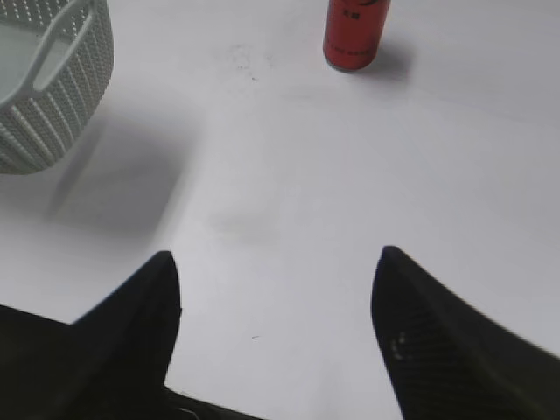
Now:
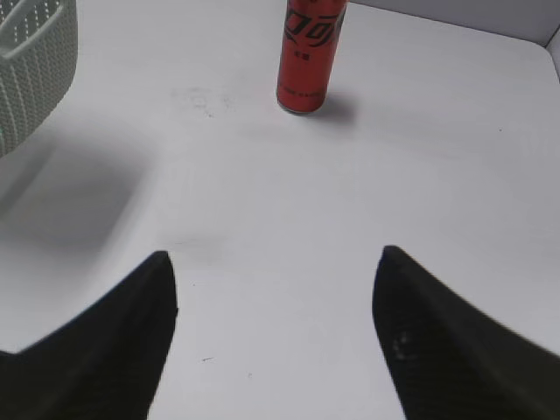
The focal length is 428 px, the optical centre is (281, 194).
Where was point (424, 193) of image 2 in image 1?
[482, 165]
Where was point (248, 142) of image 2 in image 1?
[293, 109]
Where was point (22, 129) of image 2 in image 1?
[67, 140]
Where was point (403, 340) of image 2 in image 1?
on the gripper
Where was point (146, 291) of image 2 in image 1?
on the gripper
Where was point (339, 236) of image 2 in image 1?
[385, 217]
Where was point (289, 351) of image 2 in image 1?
[331, 335]
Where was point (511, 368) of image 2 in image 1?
on the gripper
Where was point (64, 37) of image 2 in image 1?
[96, 40]
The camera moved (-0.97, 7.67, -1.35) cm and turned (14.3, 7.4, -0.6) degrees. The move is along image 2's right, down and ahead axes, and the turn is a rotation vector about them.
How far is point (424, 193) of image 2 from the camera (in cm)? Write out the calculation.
In image 1: (482, 165)
Lens distortion: small
Corrected for the turn = (482, 165) rotated by (-14.3, -7.4, 0.6) degrees = (420, 273)
Parallax in y = 273 - 193 = 80 px
Pixels from centre = 273 - 194 = 79 px
Depth = (focal length * move down - pixels from centre * move ahead) / parallax = (428 * 7.67 - 79 * (-1.35)) / 80 = (3282.76 - (-106.65)) / 80 = 3389.41 / 80 = 42.4 cm
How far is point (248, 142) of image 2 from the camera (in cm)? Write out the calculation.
In image 1: (293, 109)
Lens distortion: small
Corrected for the turn = (293, 109) rotated by (-14.3, -7.4, 0.6) degrees = (238, 217)
Parallax in y = 217 - 142 = 75 px
Pixels from centre = 217 - 194 = 23 px
Depth = (focal length * move down - pixels from centre * move ahead) / parallax = (428 * 7.67 - 23 * (-1.35)) / 75 = (3282.76 - (-31.05)) / 75 = 3313.81 / 75 = 44.2 cm
